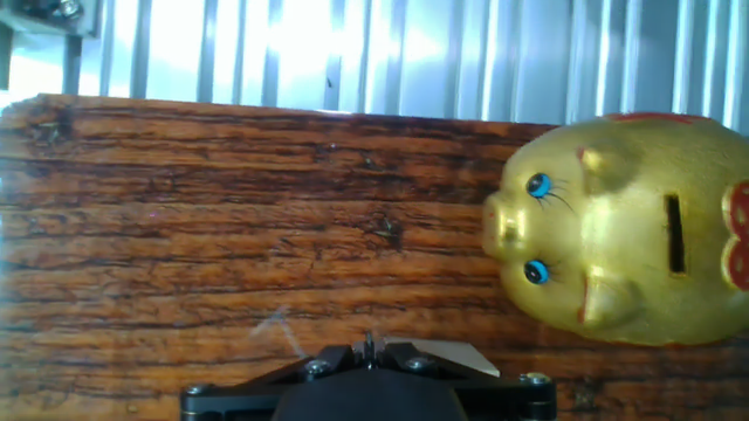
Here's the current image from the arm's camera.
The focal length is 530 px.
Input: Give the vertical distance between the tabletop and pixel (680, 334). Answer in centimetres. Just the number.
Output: 10.4
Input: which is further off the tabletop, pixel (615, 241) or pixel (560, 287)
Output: pixel (615, 241)
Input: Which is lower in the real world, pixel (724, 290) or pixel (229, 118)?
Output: pixel (229, 118)
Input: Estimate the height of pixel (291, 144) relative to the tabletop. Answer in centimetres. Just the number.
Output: 0.0
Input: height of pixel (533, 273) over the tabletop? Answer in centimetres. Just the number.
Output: 7.5
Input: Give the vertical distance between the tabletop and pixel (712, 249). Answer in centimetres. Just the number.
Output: 12.2
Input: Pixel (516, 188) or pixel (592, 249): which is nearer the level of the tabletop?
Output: pixel (516, 188)
